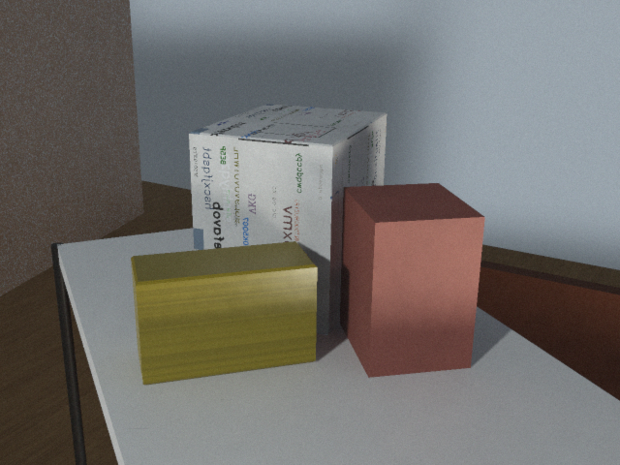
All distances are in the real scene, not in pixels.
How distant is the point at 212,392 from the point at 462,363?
11.6cm

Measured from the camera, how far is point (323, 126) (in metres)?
0.378

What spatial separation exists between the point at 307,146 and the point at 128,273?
0.537ft

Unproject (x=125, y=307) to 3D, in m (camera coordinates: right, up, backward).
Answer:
(-0.101, -0.041, -0.397)

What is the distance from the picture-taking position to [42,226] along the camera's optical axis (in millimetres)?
4450

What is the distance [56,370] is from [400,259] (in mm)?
3359

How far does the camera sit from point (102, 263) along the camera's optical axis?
45.7 centimetres

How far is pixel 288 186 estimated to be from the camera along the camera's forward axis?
350 mm

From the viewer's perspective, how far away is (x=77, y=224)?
4800mm

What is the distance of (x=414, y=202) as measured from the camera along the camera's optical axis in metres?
0.333

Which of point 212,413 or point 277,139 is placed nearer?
point 212,413

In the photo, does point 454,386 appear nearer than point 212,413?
No

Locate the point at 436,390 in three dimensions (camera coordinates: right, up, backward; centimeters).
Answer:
(5.6, -7.0, -32.0)

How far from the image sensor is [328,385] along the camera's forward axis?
0.324 meters

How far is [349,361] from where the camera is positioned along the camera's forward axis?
344mm

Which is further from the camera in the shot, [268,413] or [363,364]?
[363,364]

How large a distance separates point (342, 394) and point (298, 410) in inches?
0.89
